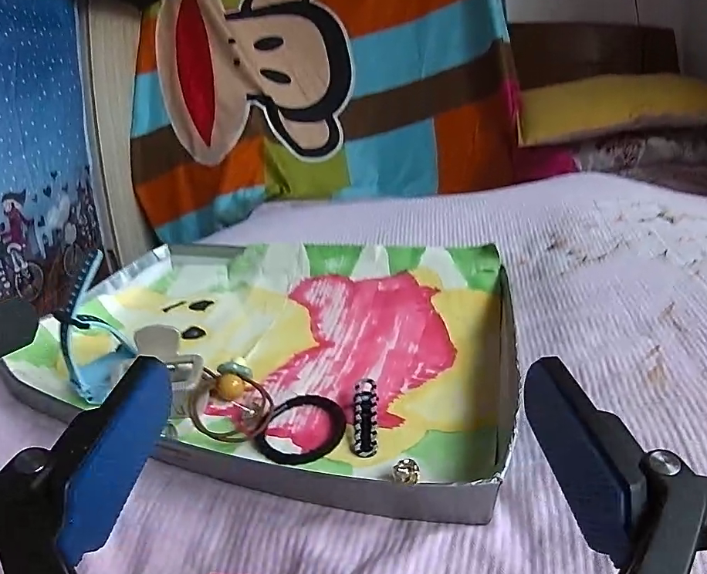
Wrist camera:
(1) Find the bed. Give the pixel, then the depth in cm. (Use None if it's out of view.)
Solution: 688,330, 26.3 centimetres
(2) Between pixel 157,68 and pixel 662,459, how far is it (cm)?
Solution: 163.9 centimetres
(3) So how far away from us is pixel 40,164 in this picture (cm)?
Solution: 94.6 centimetres
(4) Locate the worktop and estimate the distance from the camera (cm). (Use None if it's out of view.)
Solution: None
